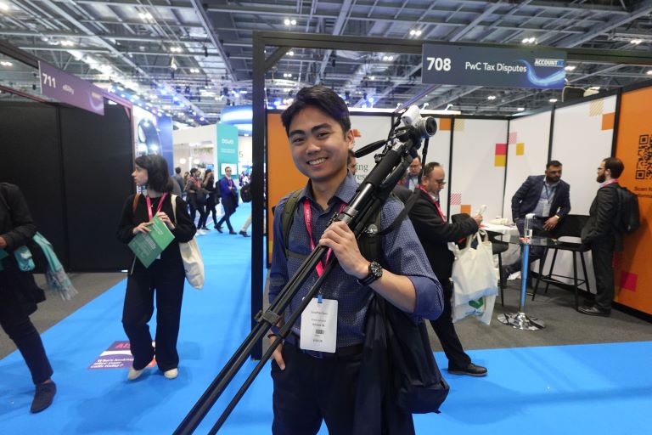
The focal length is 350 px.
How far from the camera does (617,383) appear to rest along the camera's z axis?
262cm

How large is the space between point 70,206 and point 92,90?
1.88m

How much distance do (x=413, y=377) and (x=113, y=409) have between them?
2.20 m

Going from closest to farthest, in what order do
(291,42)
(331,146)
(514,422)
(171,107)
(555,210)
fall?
(331,146)
(514,422)
(291,42)
(555,210)
(171,107)

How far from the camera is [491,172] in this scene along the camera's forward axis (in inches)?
229

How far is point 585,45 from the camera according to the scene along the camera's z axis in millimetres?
9070

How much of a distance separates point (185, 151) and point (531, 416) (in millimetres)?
17160

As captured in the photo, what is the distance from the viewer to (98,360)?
2812 millimetres

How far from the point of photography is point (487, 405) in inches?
92.9

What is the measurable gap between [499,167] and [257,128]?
462cm

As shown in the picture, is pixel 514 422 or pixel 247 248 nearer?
pixel 514 422

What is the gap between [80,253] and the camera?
518 centimetres

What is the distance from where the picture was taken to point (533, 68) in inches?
116

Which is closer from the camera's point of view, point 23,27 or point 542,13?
point 542,13

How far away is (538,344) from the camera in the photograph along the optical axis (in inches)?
128

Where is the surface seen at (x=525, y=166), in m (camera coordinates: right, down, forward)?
(3.08, -0.80, 5.50)

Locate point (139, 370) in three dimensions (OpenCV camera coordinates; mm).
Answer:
(-1348, 1102, 2566)

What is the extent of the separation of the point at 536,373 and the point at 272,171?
13.0ft

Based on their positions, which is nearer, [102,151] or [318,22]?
[102,151]

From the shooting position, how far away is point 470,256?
259cm

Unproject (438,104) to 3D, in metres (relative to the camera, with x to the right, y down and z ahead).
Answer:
(4.97, -4.97, 15.69)

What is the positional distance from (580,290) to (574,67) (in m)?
8.20

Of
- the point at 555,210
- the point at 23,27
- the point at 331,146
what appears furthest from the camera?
the point at 23,27
